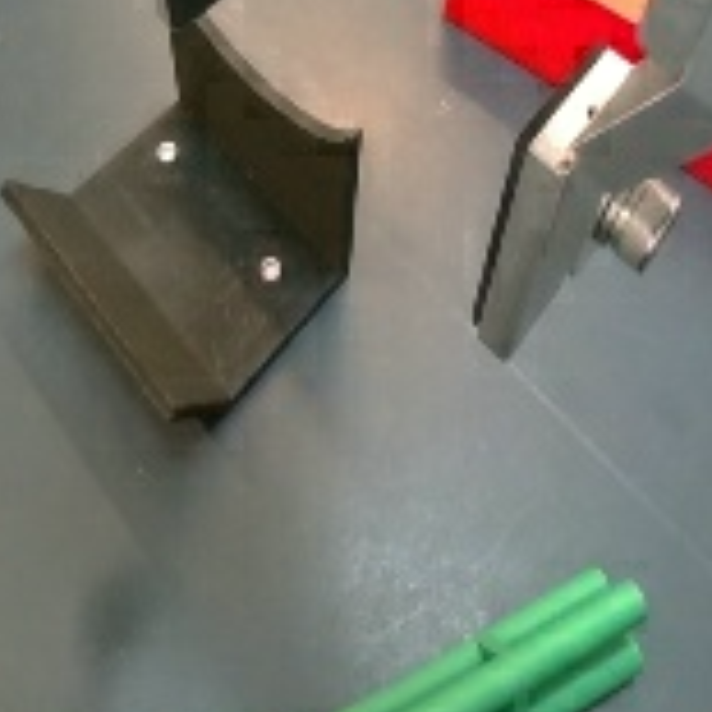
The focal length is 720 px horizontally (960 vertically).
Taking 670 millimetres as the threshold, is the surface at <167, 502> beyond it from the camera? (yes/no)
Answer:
no
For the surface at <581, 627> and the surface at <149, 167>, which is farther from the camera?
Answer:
the surface at <149, 167>
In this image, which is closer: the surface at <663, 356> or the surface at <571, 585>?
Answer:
the surface at <571, 585>
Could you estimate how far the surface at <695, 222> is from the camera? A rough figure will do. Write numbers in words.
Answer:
three hundred seventy-two millimetres
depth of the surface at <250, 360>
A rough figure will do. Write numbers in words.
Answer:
three hundred sixteen millimetres
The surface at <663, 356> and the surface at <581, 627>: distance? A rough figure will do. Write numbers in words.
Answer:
one hundred twenty-three millimetres
